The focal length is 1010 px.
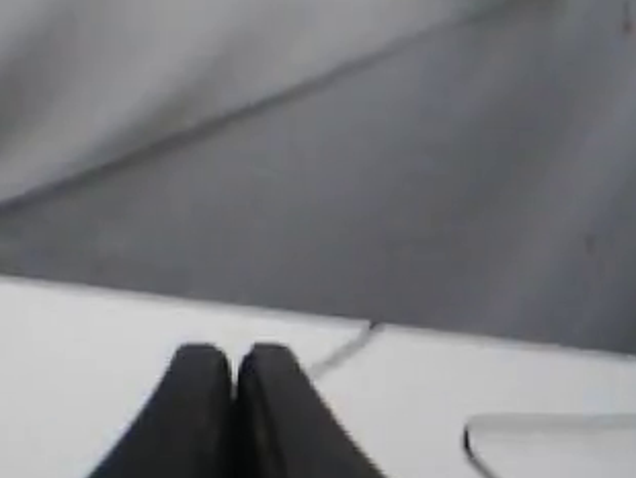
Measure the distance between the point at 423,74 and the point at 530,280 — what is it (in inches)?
11.24

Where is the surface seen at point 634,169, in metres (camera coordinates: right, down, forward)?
(0.362, -0.082, 1.207)

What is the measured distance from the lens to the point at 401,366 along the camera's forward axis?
69.2 cm

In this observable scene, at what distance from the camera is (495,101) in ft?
3.939

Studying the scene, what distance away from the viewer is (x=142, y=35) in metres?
1.235

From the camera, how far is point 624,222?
1230 mm

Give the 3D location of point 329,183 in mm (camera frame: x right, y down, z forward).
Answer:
(14, -69, 1268)

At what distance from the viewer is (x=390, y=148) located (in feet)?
4.070

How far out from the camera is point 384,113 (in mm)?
1226

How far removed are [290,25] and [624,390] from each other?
26.48 inches

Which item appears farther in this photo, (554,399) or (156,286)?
(156,286)

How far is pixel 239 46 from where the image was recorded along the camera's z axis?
1.221 metres

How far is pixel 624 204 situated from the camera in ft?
4.010

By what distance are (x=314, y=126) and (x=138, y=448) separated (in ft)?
3.825

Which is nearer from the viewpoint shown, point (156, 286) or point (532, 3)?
point (532, 3)

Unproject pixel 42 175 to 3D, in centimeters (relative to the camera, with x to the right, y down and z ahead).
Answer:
(-36.9, -8.5, 132.6)

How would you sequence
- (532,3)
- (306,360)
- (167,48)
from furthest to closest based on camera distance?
(167,48) → (532,3) → (306,360)

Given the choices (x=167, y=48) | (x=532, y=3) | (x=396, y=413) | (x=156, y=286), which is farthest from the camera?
(x=156, y=286)

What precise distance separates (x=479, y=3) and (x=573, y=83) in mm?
141

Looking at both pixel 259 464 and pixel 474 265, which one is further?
pixel 474 265

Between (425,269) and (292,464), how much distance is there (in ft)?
3.959

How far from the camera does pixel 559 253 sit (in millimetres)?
1254

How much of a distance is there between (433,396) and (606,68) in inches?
25.28
